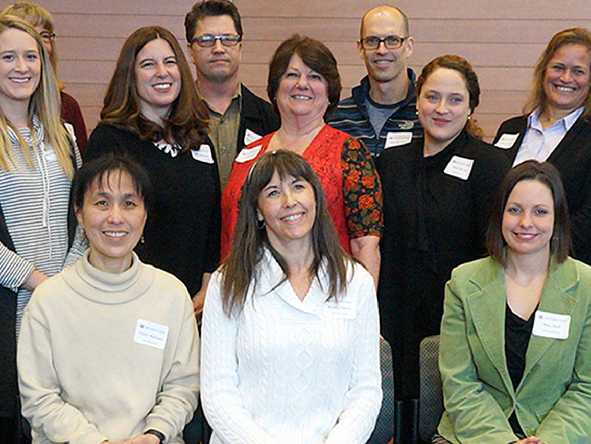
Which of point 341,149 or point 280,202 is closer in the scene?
point 280,202

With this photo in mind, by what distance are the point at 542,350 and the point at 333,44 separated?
295 cm

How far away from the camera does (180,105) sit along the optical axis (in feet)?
9.45

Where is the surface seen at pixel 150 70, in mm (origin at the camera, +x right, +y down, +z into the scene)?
(-535, -560, 2816)

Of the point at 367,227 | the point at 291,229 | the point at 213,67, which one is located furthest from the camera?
the point at 213,67

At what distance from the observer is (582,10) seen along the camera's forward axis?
15.3 ft

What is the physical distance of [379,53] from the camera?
3.32m

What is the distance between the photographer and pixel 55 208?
2659 mm

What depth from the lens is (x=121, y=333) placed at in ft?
7.53

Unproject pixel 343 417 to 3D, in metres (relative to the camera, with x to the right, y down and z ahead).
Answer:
(0.14, 0.57, 2.23)

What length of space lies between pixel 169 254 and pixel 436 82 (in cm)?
118

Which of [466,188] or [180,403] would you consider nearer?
[180,403]

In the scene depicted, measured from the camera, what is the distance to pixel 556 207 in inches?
95.6

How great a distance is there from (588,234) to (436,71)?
2.81 ft

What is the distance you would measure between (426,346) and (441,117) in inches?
33.8

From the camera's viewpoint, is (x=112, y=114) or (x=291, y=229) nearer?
(x=291, y=229)

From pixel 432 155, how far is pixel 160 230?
105 cm

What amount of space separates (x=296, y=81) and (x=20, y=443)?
1.60 metres

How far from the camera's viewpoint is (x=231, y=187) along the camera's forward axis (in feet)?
9.22

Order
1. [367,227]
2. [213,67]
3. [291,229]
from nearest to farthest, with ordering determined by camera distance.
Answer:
[291,229] < [367,227] < [213,67]

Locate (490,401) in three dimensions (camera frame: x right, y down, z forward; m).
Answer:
(0.60, 0.55, 2.34)

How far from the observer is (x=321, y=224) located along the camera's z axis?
2.31m

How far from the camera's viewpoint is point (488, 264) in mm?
2457
